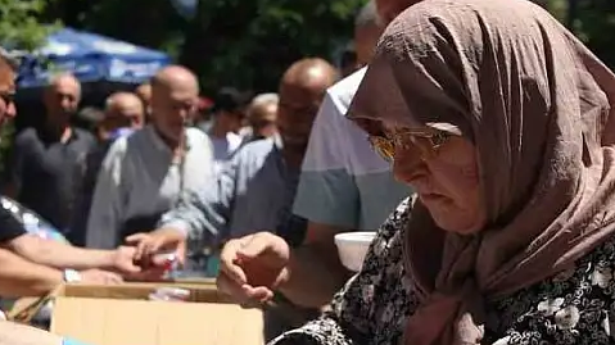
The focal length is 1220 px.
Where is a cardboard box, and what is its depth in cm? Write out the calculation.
Position in the image: (158, 321)
Opposite edges: (13, 309), (263, 331)
Apparent size = sqrt((263 - 13)^2 + (331 - 309)^2) = 251 px
Physical size ≈ 46.9 cm
Depth = focal length * physical size / apparent size = 1220 * 46.9 / 251 = 228.0 cm
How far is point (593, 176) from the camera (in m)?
1.237
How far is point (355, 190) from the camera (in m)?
2.019
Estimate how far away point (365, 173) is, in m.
1.995
